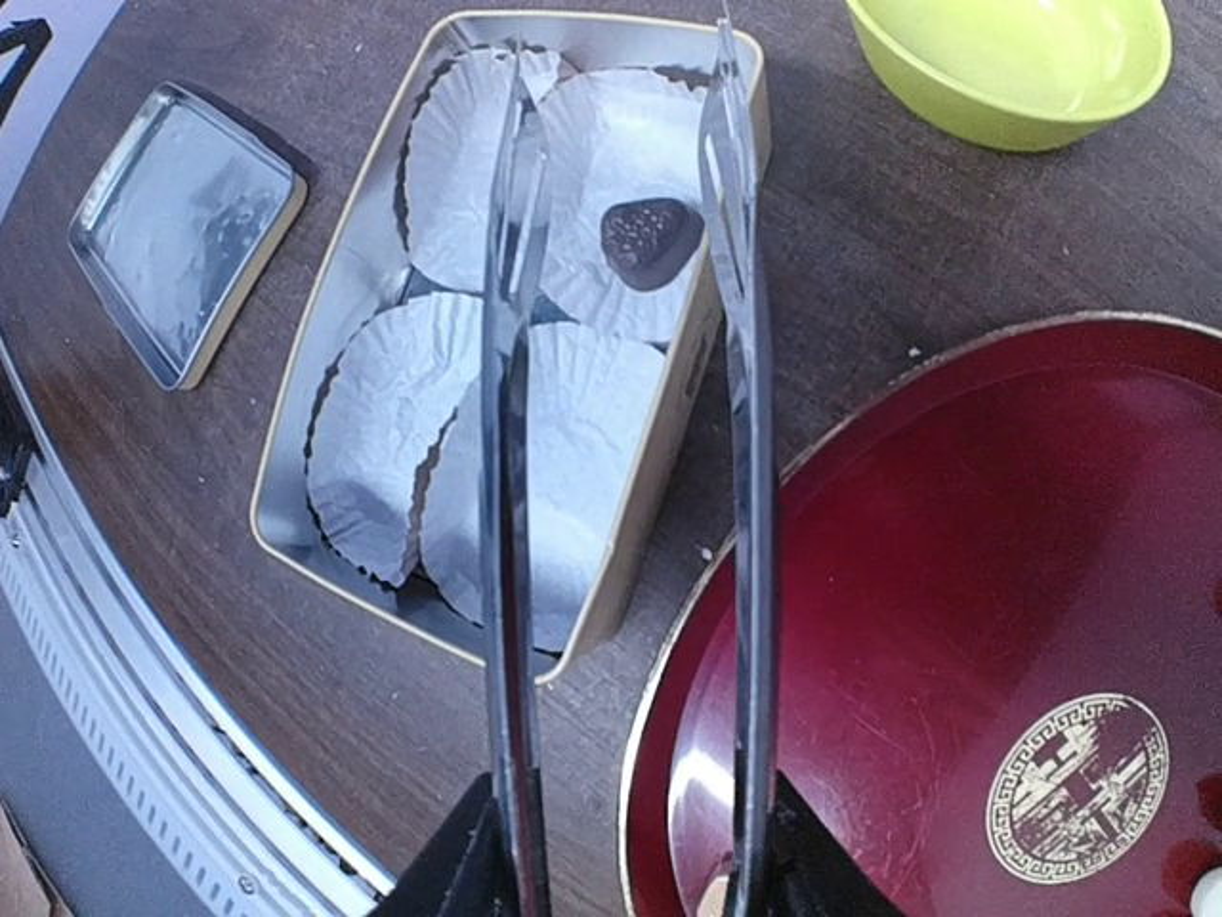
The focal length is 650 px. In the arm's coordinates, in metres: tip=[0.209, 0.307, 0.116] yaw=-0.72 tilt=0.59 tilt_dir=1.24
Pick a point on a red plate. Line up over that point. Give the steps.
Red plate: at (1003, 535)
Spot straight below the gripper: (713, 670)
Error right in the picture ~ 0.091 m
Error up in the picture ~ 0.037 m
Picture right, in the arm's axes = (cos(yaw), sin(yaw)) = (cos(-0.72), sin(-0.72)) = (0.752, -0.659)
Picture up, in the arm's axes = (-sin(yaw), cos(yaw)) = (0.659, 0.752)
Move = error right * picture right + error up * picture up = 0.091 * (0.752, -0.659) + 0.037 * (0.659, 0.752) = (0.093, -0.032) m
Goal = tip + move = (0.209, 0.307) + (0.093, -0.032) = (0.302, 0.275) m
Distance to move = sqrt(0.093**2 + (-0.032)**2) = 0.098 m
Lined up before moving (within 0.02 m)? 0.098 >= 0.02, so no
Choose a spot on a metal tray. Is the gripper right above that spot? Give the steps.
Metal tray: at (184, 214)
Spot straight below the gripper: (713, 670)
Error right in the picture ~ -0.260 m
Error up in the picture ~ 0.207 m
Picture right, in the arm's axes = (cos(yaw), sin(yaw)) = (cos(-0.72), sin(-0.72)) = (0.752, -0.659)
Picture up, in the arm's axes = (-sin(yaw), cos(yaw)) = (0.659, 0.752)
Move = error right * picture right + error up * picture up = -0.260 * (0.752, -0.659) + 0.207 * (0.659, 0.752) = (-0.059, 0.327) m
Goal = tip + move = (0.209, 0.307) + (-0.059, 0.327) = (0.150, 0.634) m
Distance to move = sqrt((-0.059)**2 + 0.327**2) = 0.332 m
Lined up (within 0.02 m)? 0.332 >= 0.02, so no
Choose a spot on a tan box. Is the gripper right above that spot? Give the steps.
Tan box: at (367, 256)
Spot straight below the gripper: (713, 670)
Error right in the picture ~ -0.106 m
Error up in the picture ~ 0.136 m
Picture right, in the arm's axes = (cos(yaw), sin(yaw)) = (cos(-0.72), sin(-0.72)) = (0.752, -0.659)
Picture up, in the arm's axes = (-sin(yaw), cos(yaw)) = (0.659, 0.752)
Move = error right * picture right + error up * picture up = -0.106 * (0.752, -0.659) + 0.136 * (0.659, 0.752) = (0.010, 0.172) m
Goal = tip + move = (0.209, 0.307) + (0.010, 0.172) = (0.219, 0.479) m
Distance to move = sqrt(0.010**2 + 0.172**2) = 0.172 m
Lined up (within 0.02 m)? 0.172 >= 0.02, so no
